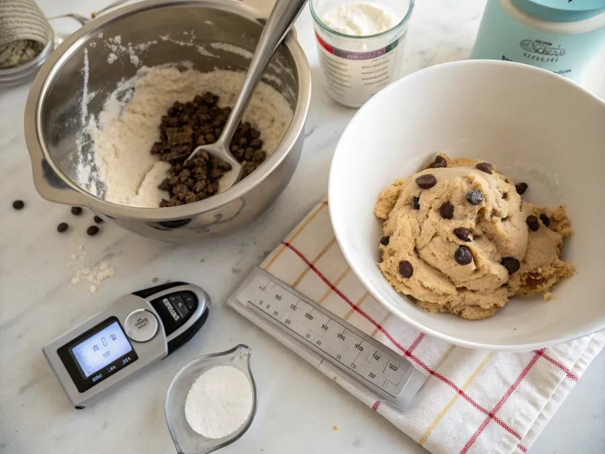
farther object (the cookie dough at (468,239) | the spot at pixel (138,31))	spot at pixel (138,31)
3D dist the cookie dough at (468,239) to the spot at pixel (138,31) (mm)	297
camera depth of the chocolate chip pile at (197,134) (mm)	556
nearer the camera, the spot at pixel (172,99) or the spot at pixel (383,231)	spot at pixel (383,231)
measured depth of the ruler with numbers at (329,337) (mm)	480
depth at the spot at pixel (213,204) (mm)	434
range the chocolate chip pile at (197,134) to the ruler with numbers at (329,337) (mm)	203
